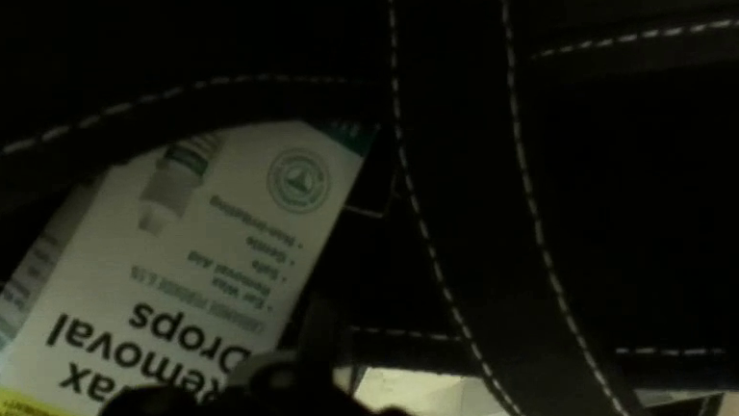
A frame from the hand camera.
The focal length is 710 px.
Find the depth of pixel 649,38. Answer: approx. 135 mm
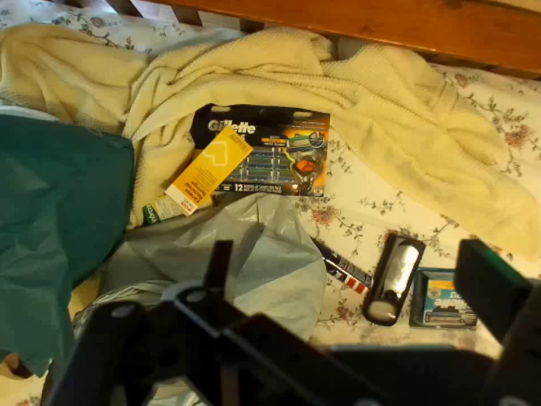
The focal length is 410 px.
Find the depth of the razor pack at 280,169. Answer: approx. 620 mm
